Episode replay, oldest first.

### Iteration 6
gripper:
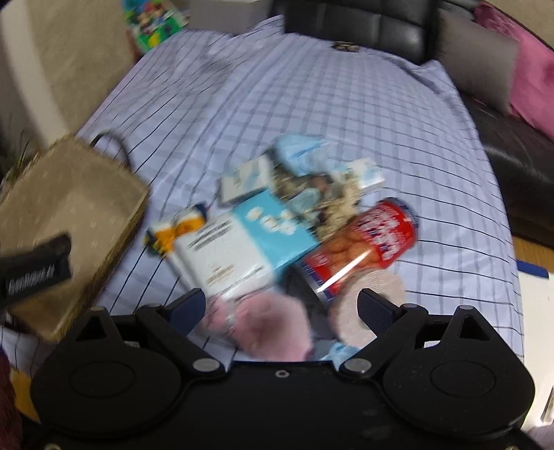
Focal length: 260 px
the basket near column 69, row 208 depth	291 mm.
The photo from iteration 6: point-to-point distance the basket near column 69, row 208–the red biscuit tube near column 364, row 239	412 mm.
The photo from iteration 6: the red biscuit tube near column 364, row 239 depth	266 mm.

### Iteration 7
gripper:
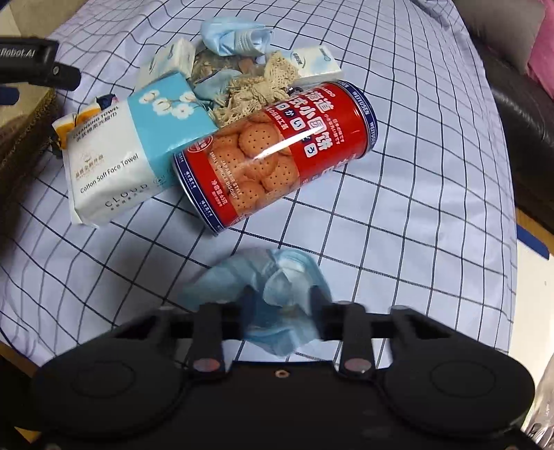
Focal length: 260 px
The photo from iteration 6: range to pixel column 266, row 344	217 mm.

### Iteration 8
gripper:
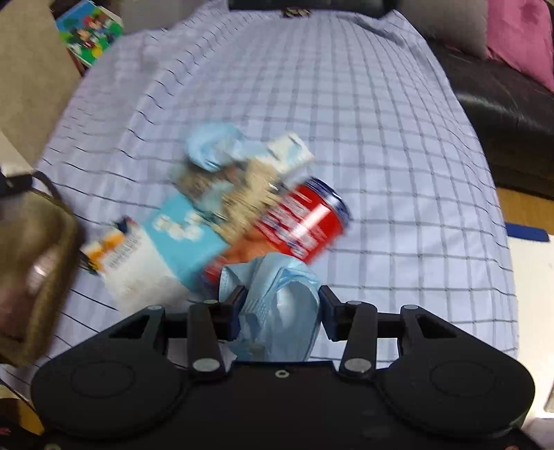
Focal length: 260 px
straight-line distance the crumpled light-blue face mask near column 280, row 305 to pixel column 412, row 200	241 mm.

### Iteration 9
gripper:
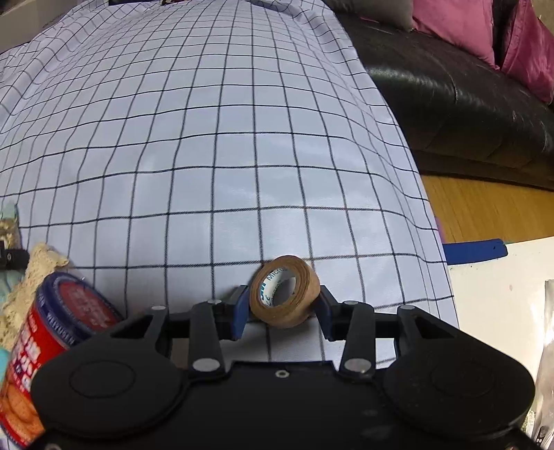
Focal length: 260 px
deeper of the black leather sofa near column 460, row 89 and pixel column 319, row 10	Pixel column 319, row 10.
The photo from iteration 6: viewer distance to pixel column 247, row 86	473 mm.
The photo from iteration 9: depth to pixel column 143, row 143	195 mm.
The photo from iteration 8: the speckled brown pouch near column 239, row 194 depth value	274 mm.
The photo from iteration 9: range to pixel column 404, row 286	173 mm.
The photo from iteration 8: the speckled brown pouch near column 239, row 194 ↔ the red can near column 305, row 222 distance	85 mm.
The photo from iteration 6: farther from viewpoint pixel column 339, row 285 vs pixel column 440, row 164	Pixel column 440, row 164.
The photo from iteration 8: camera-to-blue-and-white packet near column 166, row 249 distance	252 mm.
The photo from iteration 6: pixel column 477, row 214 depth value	352 mm.
